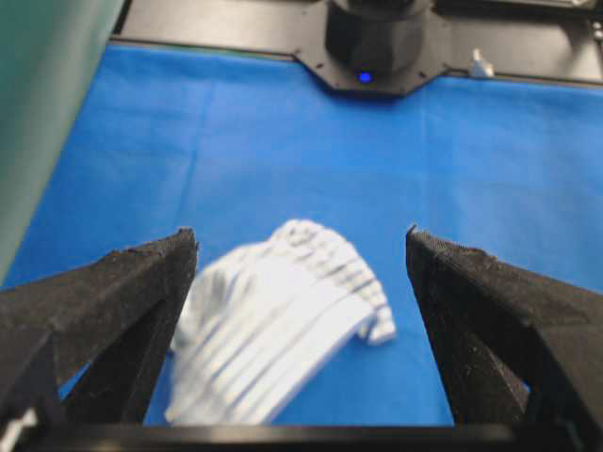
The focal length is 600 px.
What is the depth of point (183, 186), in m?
0.69
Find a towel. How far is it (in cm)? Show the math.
Position in the image: (274, 321)
Edges: (172, 387), (362, 259)
Apparent size = √((362 - 172)² + (387 - 259)²) = 229 px
True size ≈ 21.8 cm
Depth = focal length · true size / apparent size = 600 · 21.8 / 229 = 57.1 cm
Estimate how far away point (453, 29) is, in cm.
86.2
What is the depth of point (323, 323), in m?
0.56
